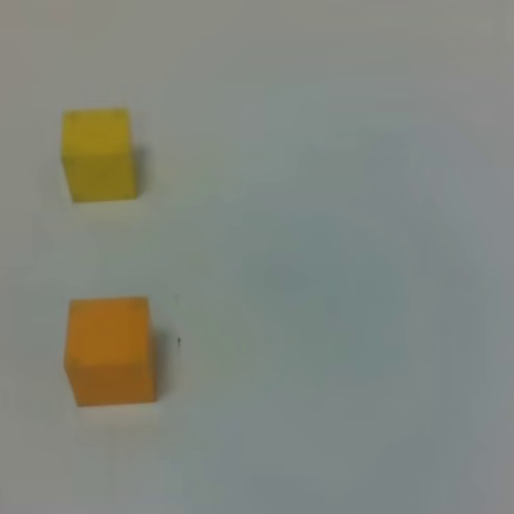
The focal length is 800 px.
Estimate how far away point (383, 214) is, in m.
0.504
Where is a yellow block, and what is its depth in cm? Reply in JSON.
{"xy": [97, 151], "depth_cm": 47.4}
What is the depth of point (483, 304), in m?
0.459
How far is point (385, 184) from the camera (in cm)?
52.1
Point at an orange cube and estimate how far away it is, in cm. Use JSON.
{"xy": [108, 355], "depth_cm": 38.3}
